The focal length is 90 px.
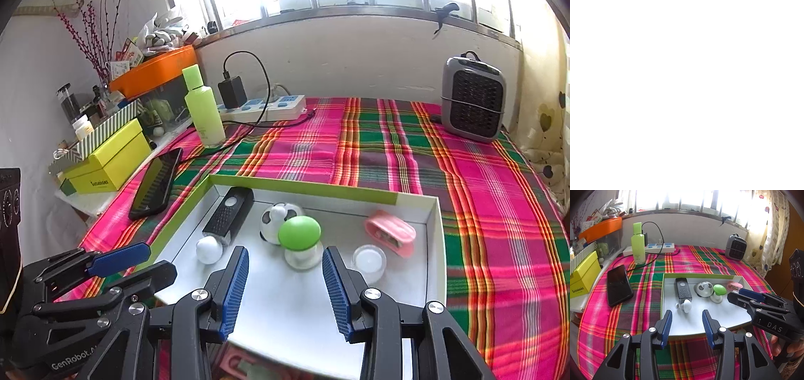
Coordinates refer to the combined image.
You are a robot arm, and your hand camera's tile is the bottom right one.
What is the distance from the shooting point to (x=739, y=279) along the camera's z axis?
10.06 inches

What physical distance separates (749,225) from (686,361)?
90.5cm

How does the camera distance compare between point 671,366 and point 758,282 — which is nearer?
point 671,366

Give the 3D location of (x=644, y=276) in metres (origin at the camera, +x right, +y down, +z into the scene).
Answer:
(-0.127, -0.038, 0.245)

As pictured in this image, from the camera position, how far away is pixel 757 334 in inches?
5.95

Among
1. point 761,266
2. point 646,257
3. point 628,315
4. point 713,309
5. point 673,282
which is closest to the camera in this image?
point 628,315

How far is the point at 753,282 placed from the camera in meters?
0.300

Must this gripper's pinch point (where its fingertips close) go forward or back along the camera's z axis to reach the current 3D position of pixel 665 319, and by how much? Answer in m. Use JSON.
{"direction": "back", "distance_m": 0.034}

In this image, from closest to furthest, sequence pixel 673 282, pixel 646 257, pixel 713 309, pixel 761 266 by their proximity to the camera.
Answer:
1. pixel 713 309
2. pixel 673 282
3. pixel 646 257
4. pixel 761 266

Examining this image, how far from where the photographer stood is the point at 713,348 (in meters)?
0.065

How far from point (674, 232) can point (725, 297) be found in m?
0.495

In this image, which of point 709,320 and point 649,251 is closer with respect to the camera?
point 709,320

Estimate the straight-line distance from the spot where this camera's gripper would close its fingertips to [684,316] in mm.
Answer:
48

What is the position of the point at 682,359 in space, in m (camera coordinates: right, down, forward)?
(-0.007, 0.116, 0.116)

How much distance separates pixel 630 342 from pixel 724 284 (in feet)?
0.873

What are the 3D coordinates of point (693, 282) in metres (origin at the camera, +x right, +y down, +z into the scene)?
(0.017, -0.020, 0.237)

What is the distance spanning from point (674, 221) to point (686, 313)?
535mm

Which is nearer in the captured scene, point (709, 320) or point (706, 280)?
point (709, 320)

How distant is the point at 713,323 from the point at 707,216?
24.49 inches

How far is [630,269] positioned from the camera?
0.265 meters

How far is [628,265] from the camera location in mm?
283

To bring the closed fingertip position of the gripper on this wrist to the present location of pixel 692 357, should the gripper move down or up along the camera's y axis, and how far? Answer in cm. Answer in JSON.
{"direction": "down", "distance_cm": 7.9}

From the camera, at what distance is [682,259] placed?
0.342 m

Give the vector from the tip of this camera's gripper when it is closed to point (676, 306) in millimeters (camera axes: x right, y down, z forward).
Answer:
(-20, -1, 47)

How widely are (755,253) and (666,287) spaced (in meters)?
0.762

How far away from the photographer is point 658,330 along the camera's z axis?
0.252 ft

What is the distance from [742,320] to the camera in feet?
0.584
